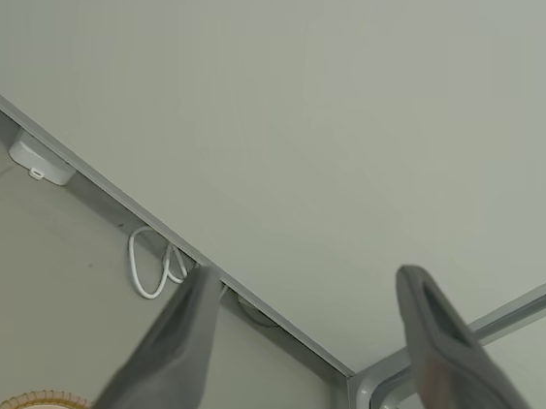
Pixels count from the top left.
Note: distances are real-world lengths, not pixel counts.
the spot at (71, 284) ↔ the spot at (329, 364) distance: 59.3 centimeters
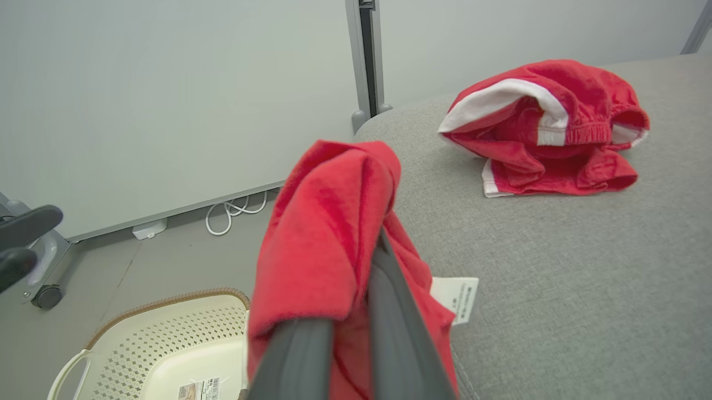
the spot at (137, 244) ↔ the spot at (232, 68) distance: 62.5 centimeters
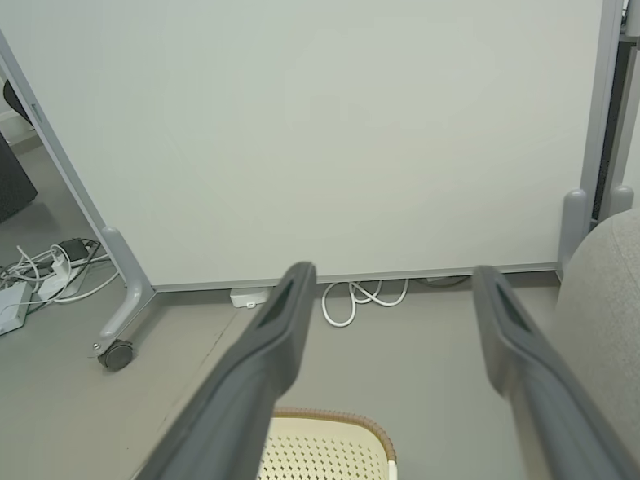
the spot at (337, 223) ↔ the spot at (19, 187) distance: 179.5 centimeters
